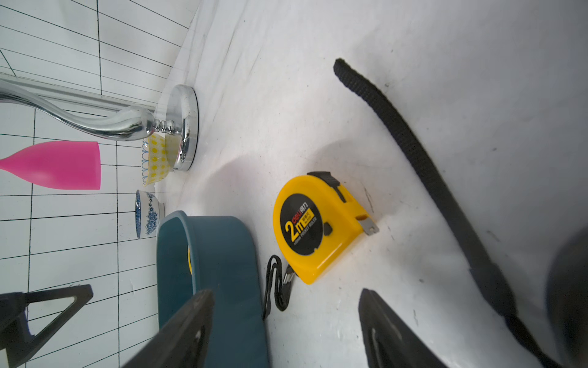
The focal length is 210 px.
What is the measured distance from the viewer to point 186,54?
410 millimetres

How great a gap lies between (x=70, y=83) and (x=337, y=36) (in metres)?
0.776

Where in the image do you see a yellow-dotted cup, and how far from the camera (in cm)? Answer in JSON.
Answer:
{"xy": [155, 159], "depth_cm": 42.2}

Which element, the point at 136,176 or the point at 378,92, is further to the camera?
the point at 136,176

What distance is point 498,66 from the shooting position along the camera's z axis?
81 millimetres

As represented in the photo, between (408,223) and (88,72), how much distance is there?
2.510ft

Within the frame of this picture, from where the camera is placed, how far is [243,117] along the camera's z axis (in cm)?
23.5

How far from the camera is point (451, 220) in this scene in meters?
0.089

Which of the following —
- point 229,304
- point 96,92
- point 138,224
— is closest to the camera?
point 229,304

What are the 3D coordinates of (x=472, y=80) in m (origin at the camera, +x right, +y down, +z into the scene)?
(0.079, -0.041, 0.086)

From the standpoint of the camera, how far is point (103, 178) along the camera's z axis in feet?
2.034

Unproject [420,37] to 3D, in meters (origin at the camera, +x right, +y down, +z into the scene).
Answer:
(0.066, -0.067, 0.101)

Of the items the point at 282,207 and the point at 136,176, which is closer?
the point at 282,207

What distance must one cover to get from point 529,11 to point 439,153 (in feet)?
0.173

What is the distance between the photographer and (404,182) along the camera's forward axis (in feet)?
0.350

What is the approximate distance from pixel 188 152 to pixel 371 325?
14.04 inches

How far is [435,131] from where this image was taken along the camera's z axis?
9.6cm

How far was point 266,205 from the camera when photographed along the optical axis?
0.654 feet
